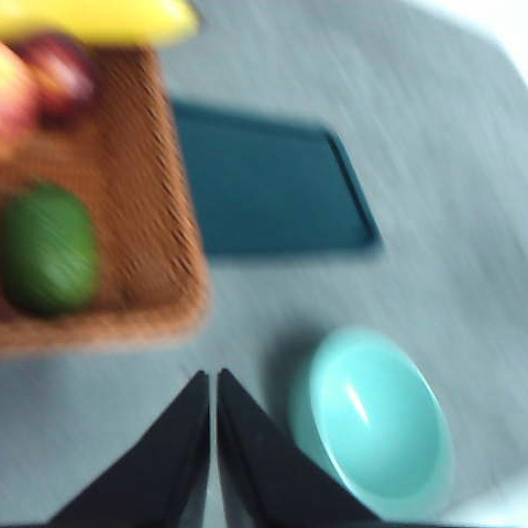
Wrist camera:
Q: fingertip offset to the darker fruit at column 63, row 69 in gripper frame (centimeters)?
=> left by 9.7 cm / up by 7.5 cm / forward by 23.7 cm
How far to the left or right of where the gripper is pointing is the avocado at column 48, row 250 (centimeters)?
=> left by 8.7 cm
By how much should the gripper move forward to bring its tips level with the avocado at column 48, row 250 (centimeters)?
=> 14.3 cm
